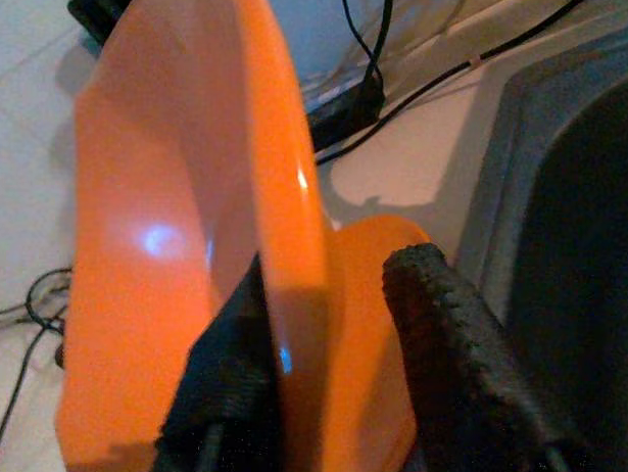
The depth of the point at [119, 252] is twenty-two centimetres.
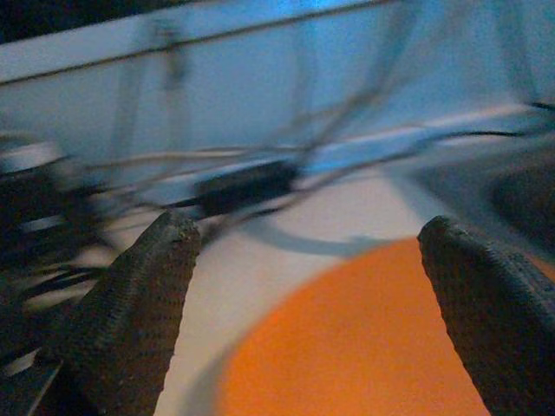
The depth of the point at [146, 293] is seven centimetres.
